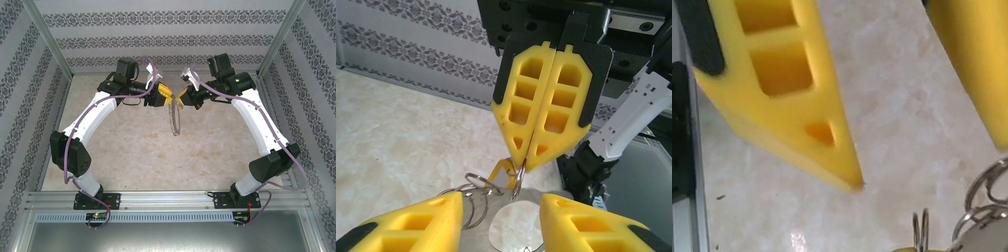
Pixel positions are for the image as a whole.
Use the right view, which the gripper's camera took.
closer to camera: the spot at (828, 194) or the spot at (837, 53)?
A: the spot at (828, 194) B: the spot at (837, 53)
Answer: A
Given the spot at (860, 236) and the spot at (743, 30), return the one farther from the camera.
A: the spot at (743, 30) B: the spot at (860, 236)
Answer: B
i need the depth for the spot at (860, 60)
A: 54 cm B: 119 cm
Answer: A
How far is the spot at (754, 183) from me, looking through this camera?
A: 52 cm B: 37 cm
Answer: A
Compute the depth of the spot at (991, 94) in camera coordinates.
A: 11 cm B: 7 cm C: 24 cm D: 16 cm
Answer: A
